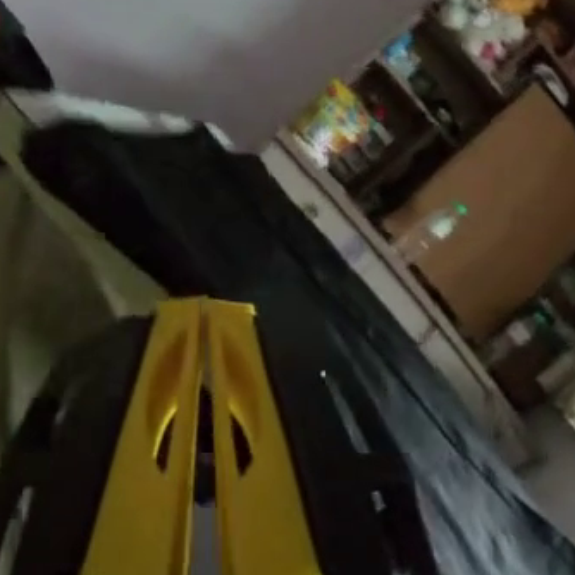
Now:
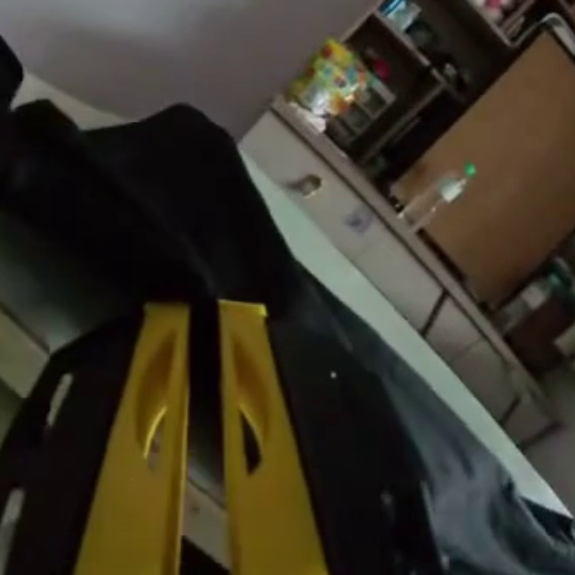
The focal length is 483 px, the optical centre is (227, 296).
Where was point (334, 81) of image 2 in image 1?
[336, 120]
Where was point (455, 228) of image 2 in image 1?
[444, 264]
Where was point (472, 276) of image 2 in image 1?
[459, 311]
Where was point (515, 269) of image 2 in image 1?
[501, 306]
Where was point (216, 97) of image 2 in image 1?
[226, 125]
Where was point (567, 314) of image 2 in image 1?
[550, 351]
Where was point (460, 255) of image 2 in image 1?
[448, 290]
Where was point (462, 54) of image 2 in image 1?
[457, 100]
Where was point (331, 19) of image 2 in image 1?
[337, 61]
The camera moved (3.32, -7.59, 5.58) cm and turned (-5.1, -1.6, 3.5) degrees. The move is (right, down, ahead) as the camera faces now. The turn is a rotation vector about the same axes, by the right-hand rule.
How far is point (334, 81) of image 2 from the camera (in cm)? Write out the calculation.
Same point in image 1: (336, 120)
Lens distortion: too large to triangulate
Depth by eye ≈ 151.7 cm
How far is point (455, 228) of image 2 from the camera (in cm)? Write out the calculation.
Same point in image 1: (444, 264)
Lens distortion: too large to triangulate
Depth by eye ≈ 154.8 cm
